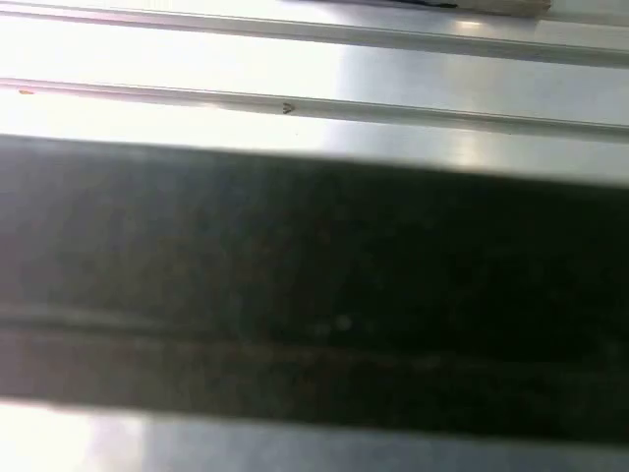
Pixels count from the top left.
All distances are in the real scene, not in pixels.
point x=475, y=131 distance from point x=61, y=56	0.21 m
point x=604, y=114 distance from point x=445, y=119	0.08 m
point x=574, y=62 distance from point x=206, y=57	0.19 m
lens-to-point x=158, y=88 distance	0.19 m
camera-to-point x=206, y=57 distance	0.19 m
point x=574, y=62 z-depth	0.20 m
